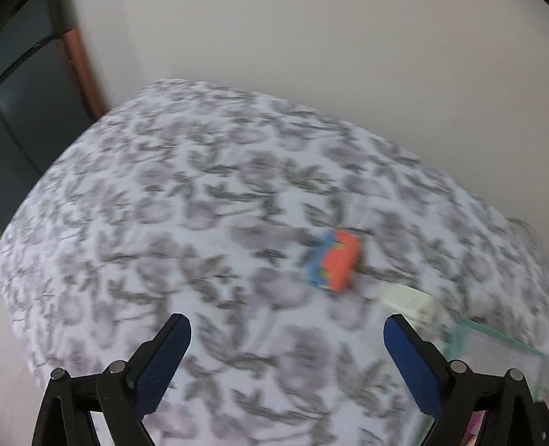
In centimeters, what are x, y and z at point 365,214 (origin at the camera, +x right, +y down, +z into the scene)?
(12.0, -1.3, 30.4)

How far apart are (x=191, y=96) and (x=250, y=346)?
532mm

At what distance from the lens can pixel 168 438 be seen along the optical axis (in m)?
0.159

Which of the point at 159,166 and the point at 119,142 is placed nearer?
the point at 159,166

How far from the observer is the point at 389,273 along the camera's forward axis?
26.0 centimetres

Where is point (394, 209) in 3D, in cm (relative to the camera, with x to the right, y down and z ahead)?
(16.7, -2.2, 30.8)

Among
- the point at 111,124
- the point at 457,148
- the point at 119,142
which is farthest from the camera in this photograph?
the point at 111,124

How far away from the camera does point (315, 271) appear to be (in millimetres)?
247

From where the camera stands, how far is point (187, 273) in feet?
0.862

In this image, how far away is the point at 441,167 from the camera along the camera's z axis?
1.215 ft

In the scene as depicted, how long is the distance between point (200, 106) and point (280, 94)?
174 mm

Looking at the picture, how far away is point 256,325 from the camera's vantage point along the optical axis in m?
0.233

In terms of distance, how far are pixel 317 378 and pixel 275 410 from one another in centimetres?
5.5

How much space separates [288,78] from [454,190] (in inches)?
15.50

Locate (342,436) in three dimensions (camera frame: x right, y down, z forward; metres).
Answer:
(0.068, 0.214, 0.164)

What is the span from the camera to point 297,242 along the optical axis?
0.930ft

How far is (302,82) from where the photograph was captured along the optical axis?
1.427ft

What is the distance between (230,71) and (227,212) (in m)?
0.417

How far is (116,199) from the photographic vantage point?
1.080 feet

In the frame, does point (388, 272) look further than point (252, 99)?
No

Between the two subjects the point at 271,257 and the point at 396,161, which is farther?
the point at 396,161

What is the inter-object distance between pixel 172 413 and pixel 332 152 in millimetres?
416

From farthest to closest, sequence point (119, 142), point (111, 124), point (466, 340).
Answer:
point (111, 124)
point (119, 142)
point (466, 340)
